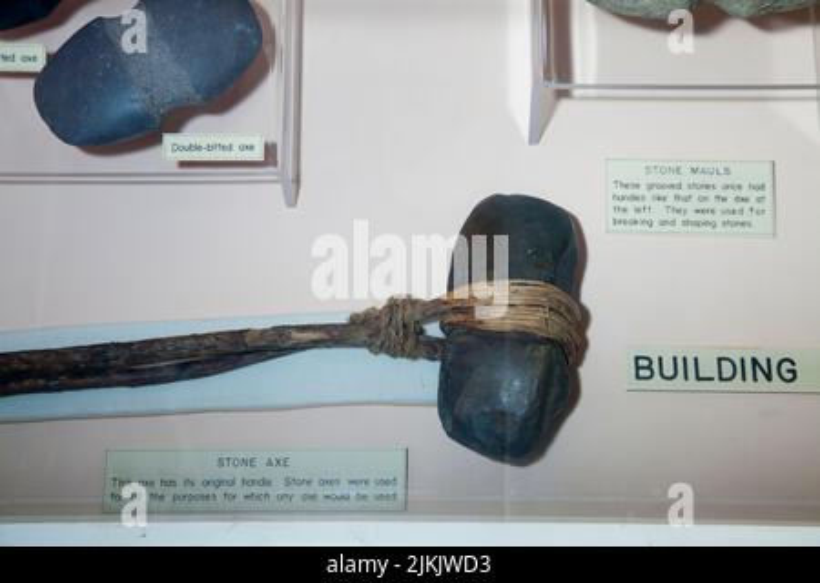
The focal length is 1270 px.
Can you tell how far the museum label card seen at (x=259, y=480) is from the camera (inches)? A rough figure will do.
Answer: about 29 inches
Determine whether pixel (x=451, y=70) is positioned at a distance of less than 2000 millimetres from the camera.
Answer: yes
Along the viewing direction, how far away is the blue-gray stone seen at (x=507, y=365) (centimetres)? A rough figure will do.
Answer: about 70 centimetres
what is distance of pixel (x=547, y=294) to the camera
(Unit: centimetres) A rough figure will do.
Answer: about 73 centimetres
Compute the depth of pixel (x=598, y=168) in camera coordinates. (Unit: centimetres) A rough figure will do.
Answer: about 79 centimetres
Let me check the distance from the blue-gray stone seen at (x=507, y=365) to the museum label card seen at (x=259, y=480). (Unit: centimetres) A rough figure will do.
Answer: about 16 centimetres
